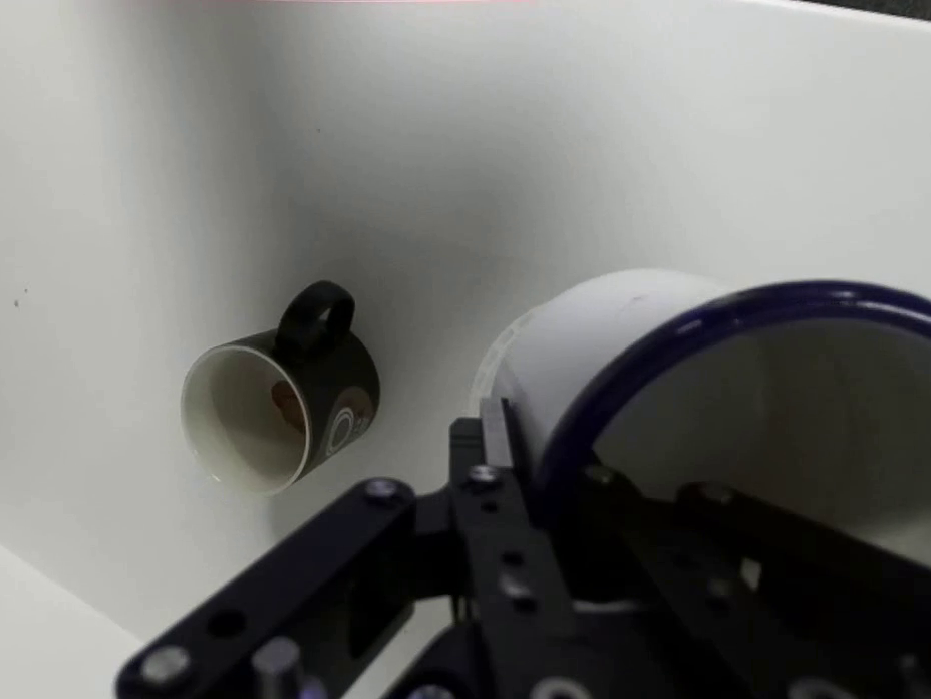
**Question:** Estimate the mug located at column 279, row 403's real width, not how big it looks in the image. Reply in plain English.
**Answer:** Something like 8.1 centimetres.

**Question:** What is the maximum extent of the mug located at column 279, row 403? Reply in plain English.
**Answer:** I'd put the mug located at column 279, row 403 at 12.2 centimetres.

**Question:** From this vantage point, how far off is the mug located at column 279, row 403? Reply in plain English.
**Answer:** About 47.1 centimetres.

